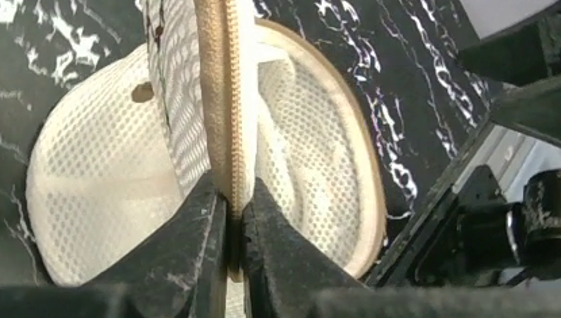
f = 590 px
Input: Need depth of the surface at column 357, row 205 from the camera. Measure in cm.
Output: ~34.3 centimeters.
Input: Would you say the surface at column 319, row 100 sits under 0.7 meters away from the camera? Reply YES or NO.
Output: YES.
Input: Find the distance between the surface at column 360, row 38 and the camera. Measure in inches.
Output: ~22.3 inches.
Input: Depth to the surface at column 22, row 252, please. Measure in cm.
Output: ~31.5 centimeters.
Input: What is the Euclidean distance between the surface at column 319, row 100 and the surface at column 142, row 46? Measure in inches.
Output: ~4.9 inches.
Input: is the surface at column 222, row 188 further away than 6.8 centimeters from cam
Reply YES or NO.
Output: YES.
